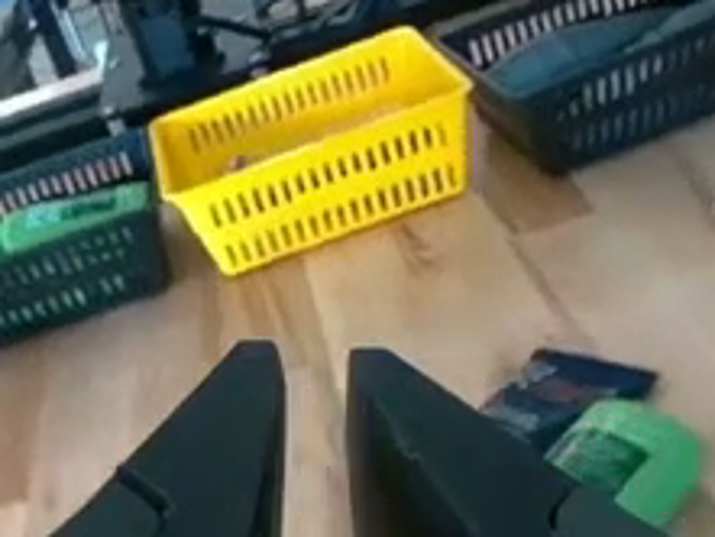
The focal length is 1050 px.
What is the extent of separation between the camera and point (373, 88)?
58.7 cm

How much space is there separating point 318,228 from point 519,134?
10.7 cm

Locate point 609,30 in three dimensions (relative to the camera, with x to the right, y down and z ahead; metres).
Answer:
(0.125, -0.121, 0.546)

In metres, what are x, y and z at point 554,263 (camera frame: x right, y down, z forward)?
(0.081, -0.003, 0.455)

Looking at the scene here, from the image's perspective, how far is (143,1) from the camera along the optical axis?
70.2cm

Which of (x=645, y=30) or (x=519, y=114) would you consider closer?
(x=519, y=114)

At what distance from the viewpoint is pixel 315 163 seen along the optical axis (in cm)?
49.0

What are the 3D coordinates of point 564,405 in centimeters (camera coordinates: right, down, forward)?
(6.6, 4.5, 35.8)

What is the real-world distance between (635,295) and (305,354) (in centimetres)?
13.4

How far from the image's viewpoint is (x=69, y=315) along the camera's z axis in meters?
0.517

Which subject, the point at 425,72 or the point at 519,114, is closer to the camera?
the point at 519,114

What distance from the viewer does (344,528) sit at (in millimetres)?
356

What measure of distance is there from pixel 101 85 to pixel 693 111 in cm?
46.3

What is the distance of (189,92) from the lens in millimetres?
708

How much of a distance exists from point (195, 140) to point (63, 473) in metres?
0.222

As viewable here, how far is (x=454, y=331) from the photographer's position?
1.422ft

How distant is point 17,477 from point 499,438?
382 millimetres

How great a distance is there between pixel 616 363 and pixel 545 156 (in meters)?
0.153

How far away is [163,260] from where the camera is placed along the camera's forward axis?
0.518 metres

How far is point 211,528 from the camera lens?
6.7 cm
